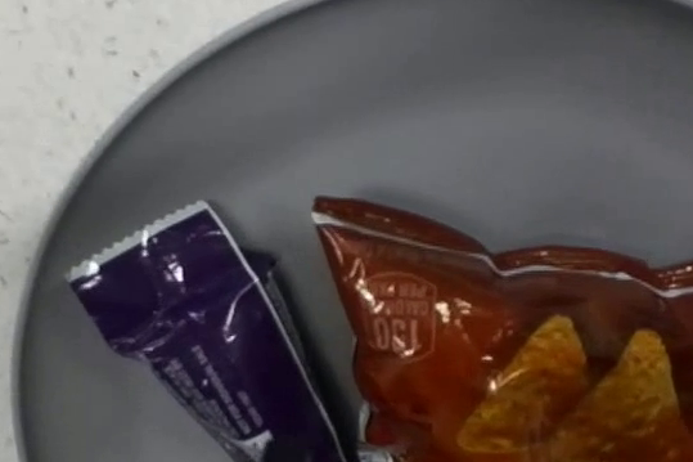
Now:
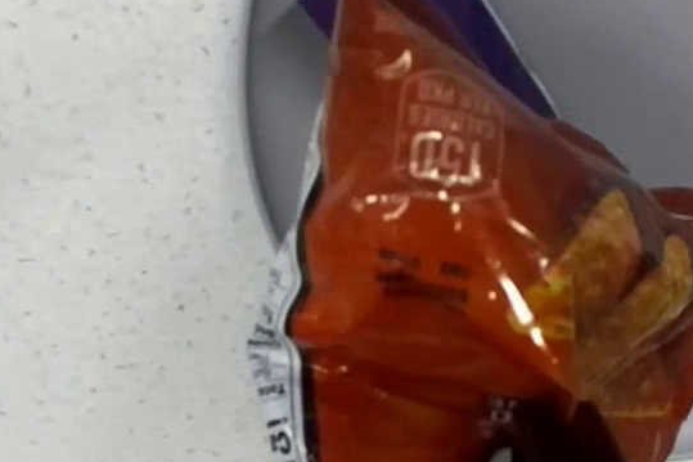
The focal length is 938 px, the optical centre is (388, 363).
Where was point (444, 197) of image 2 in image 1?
moved
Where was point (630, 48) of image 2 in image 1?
hidden
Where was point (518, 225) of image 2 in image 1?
moved
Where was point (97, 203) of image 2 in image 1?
out of view
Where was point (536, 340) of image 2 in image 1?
moved
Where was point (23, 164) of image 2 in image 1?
out of view
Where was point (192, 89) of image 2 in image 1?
out of view
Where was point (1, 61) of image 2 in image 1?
out of view
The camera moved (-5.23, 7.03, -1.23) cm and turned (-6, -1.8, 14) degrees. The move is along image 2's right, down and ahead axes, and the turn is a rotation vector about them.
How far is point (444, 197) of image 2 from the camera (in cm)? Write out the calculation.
In image 1: it moved, so can't triangulate
Depth: about 15.1 cm
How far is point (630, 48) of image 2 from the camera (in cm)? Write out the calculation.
In image 1: hidden, so can't triangulate
Depth: about 28.1 cm
